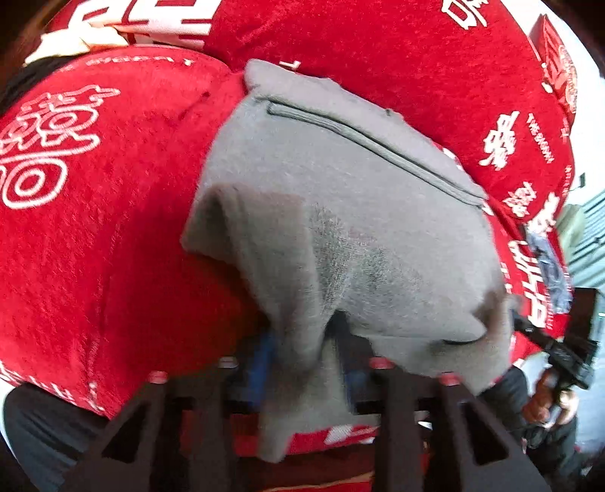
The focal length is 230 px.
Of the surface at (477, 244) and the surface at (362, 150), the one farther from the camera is the surface at (477, 244).
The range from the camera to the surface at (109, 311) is 4 inches.
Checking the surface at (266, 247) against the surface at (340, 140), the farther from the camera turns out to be the surface at (340, 140).
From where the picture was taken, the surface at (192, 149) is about 6 inches away.
